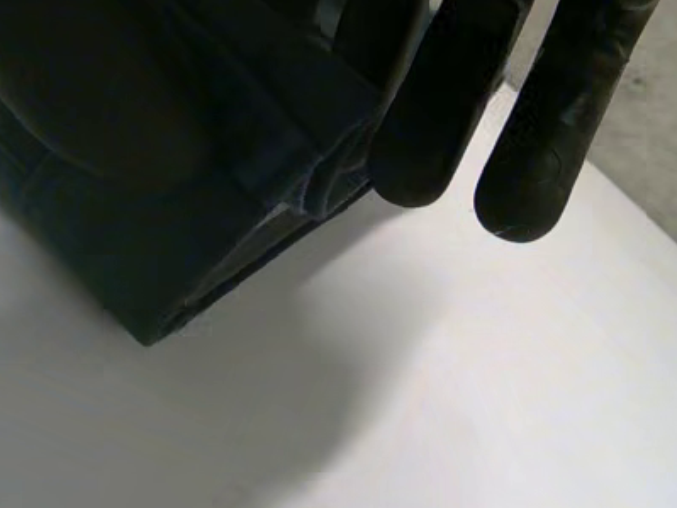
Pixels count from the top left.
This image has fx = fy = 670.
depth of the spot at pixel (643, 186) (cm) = 60.7
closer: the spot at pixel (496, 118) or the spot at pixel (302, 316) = spot at pixel (302, 316)
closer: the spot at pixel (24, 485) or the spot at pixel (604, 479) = spot at pixel (24, 485)
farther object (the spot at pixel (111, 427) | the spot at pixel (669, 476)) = spot at pixel (669, 476)
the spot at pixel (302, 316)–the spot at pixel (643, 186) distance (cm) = 51.1
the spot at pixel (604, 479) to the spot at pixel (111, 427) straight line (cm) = 17.6
